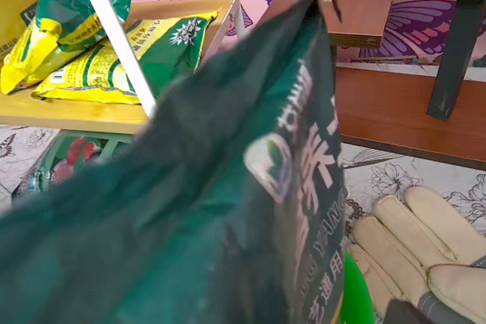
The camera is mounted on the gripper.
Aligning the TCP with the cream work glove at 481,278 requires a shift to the right.
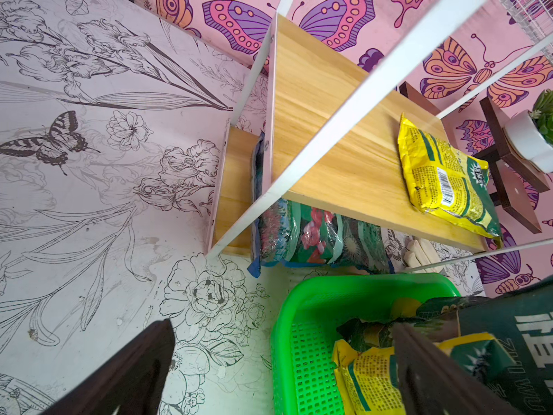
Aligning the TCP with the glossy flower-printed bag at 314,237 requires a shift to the right.
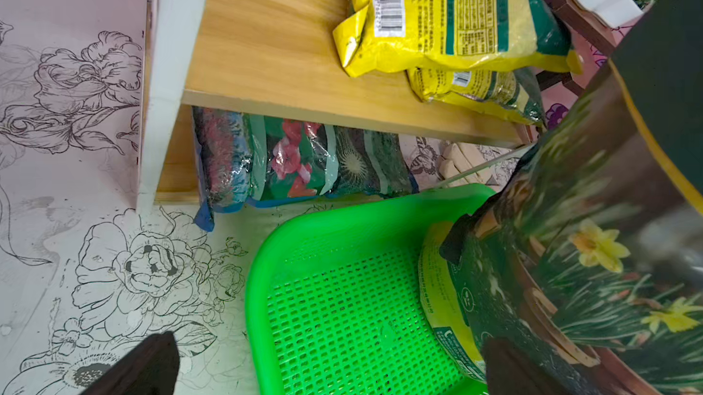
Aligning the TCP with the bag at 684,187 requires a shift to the right.
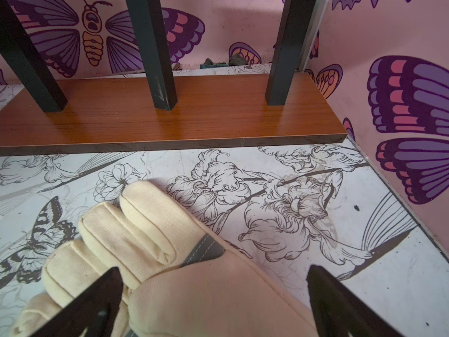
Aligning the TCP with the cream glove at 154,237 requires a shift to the left.
